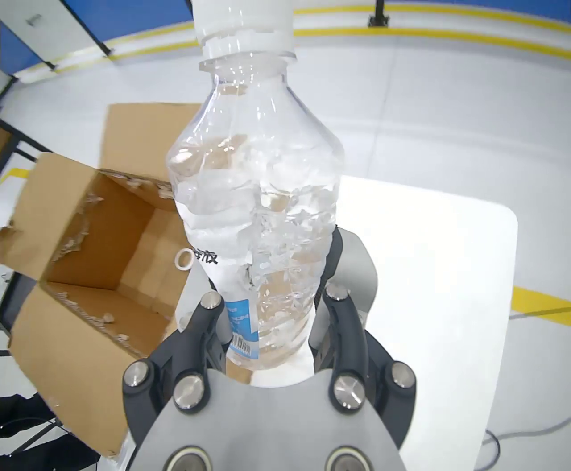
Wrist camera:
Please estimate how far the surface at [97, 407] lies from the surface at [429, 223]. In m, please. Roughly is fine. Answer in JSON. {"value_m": 0.55}
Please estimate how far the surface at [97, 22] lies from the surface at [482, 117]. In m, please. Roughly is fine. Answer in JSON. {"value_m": 3.28}
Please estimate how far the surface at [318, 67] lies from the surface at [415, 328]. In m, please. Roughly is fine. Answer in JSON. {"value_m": 1.74}
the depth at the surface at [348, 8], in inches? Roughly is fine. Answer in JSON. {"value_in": 59}
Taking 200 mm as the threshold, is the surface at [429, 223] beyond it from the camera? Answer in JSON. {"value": true}
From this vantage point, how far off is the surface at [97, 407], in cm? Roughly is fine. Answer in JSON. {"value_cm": 25}
